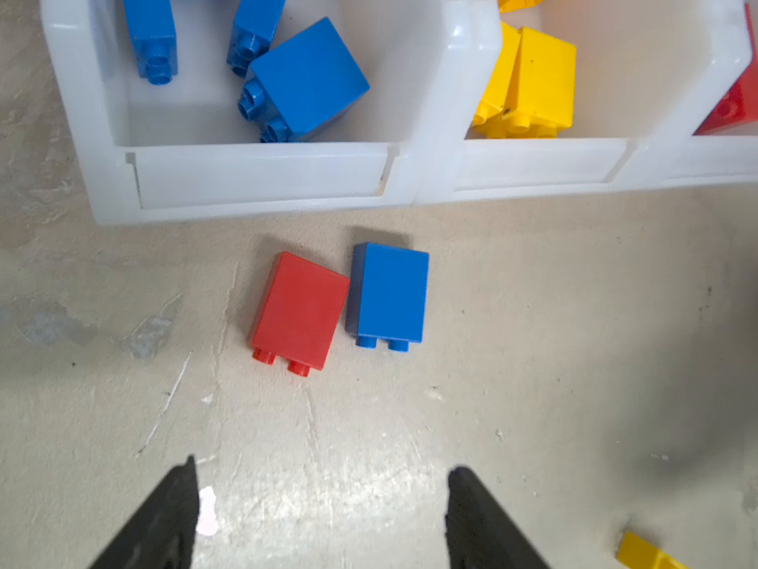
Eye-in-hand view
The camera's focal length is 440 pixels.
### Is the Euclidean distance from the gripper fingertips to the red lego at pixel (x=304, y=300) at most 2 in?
No

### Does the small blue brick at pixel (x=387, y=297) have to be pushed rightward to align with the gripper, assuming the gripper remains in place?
No

